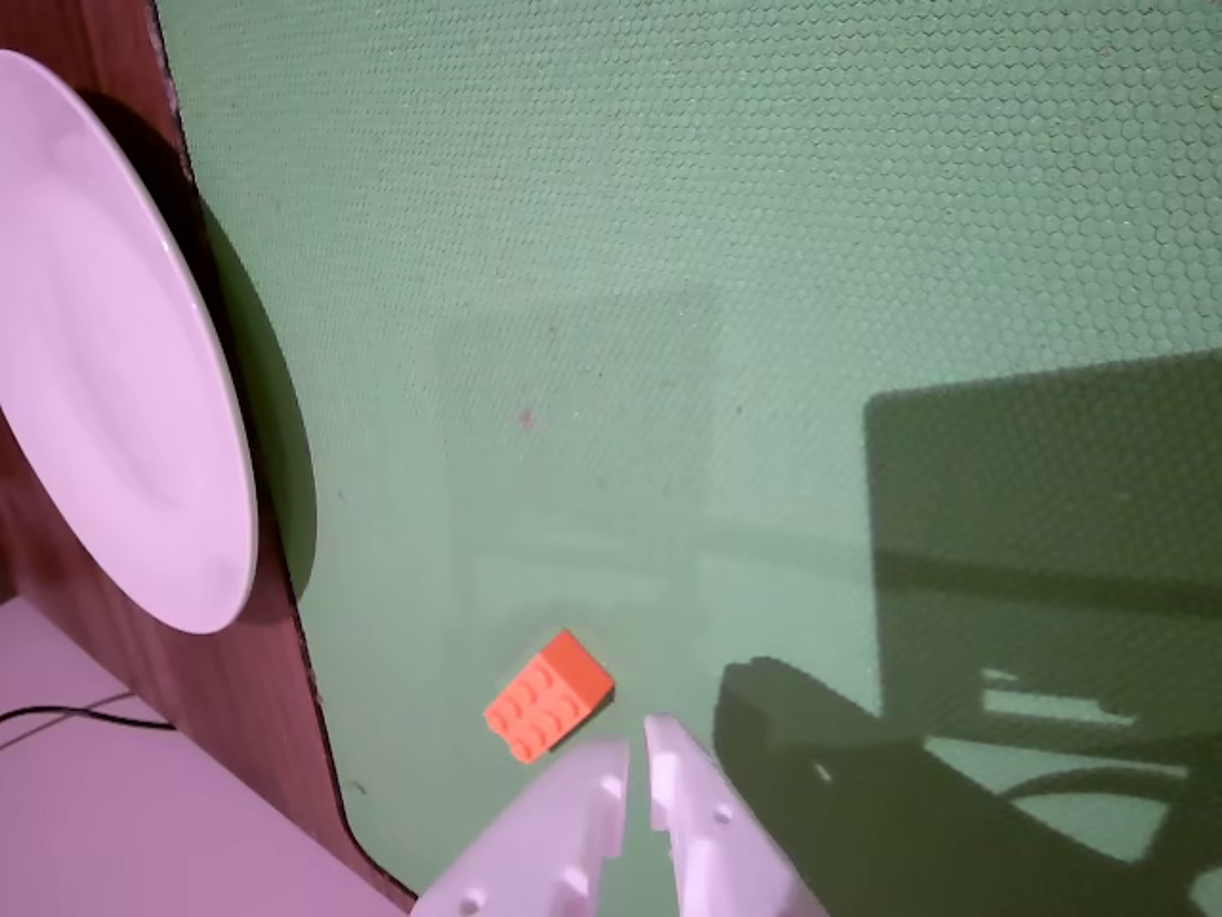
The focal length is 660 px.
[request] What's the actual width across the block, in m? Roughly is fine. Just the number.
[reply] 0.02
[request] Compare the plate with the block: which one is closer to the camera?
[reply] block
